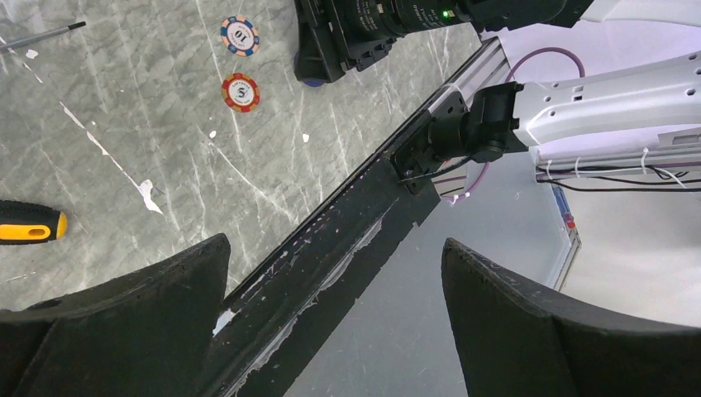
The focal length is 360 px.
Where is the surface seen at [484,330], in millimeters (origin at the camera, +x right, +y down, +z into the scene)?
(38, 37, 101)

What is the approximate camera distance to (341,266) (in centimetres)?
43.9

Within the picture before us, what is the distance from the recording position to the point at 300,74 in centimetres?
39.8

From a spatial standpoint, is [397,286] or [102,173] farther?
[397,286]

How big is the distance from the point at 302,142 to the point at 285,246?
12.0cm

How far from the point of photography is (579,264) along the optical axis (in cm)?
101.3

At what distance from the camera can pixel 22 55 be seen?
0.872 feet

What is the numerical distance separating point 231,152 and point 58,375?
0.318 metres

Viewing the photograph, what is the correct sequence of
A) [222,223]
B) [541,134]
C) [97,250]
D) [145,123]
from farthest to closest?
[541,134] > [222,223] > [145,123] > [97,250]

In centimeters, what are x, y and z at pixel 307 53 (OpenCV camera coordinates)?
(-4.4, -15.4, 37.2)

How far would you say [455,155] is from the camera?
1.687ft

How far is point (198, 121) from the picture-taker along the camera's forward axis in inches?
13.49

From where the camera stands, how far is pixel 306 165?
1.363 ft

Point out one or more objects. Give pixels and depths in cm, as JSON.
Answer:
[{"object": "thin tool shaft", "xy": [41, 36], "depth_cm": 27.2}, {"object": "orange-handled screwdriver", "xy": [31, 222], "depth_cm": 24.6}]

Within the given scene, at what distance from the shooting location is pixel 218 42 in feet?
1.168

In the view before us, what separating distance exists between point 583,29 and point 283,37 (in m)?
0.511

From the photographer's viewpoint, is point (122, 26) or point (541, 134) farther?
point (541, 134)

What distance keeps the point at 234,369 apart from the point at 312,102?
30.2 centimetres
